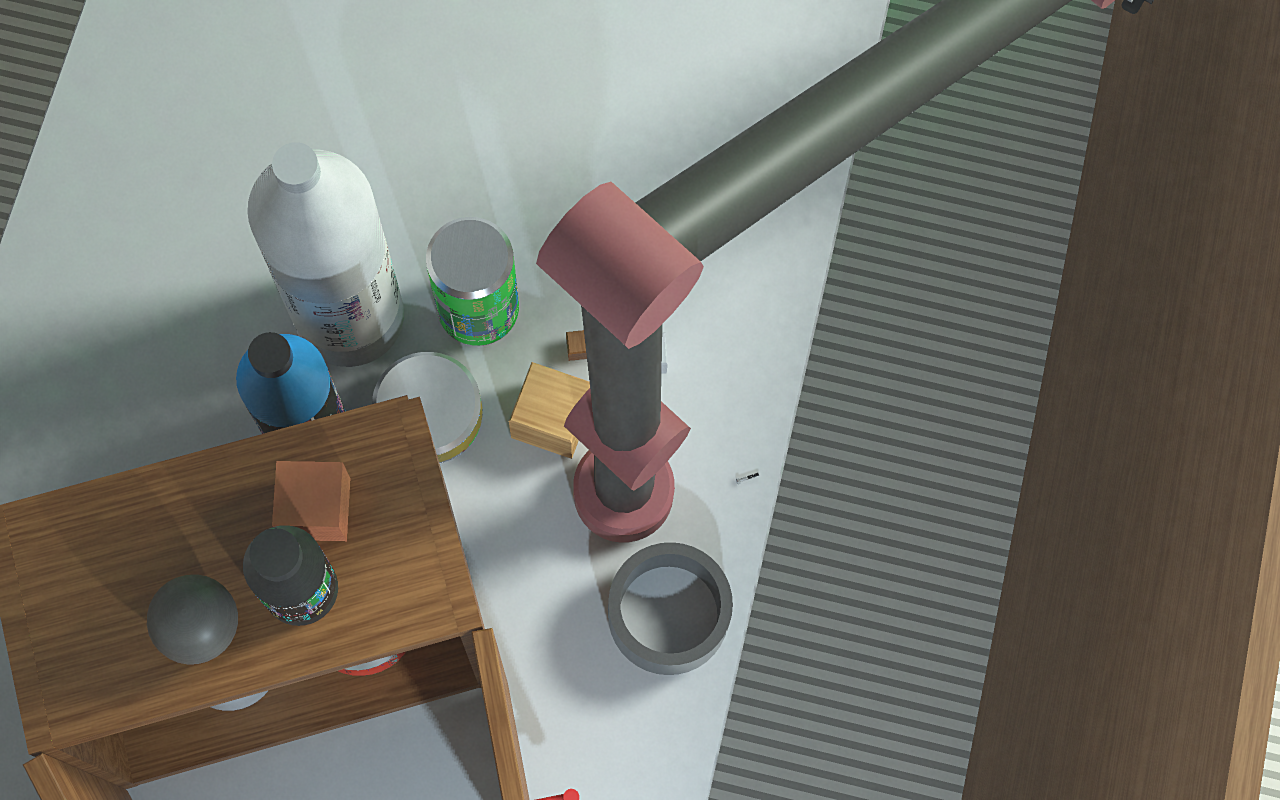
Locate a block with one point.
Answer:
(576, 345)

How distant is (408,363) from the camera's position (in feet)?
5.215

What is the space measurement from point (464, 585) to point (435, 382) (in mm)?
298

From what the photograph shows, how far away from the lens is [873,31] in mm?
1718

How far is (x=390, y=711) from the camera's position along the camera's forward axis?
5.053 feet

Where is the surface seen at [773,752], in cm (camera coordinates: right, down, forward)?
(14.6, 38.5, 221.3)

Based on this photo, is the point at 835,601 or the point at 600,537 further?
the point at 835,601

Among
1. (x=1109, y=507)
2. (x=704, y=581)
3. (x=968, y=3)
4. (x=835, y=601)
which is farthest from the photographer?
(x=835, y=601)

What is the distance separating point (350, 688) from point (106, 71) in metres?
0.564

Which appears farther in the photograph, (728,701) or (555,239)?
(728,701)

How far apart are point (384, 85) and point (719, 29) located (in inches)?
11.26

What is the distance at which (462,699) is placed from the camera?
1551 mm

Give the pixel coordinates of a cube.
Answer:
[547,409]

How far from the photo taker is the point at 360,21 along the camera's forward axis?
171.0cm

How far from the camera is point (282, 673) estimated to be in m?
1.306

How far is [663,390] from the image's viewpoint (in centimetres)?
162.4

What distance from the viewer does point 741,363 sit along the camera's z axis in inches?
64.26

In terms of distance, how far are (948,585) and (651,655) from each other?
0.825 meters

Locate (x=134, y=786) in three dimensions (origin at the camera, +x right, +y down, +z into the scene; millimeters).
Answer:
(-380, 291, 1526)
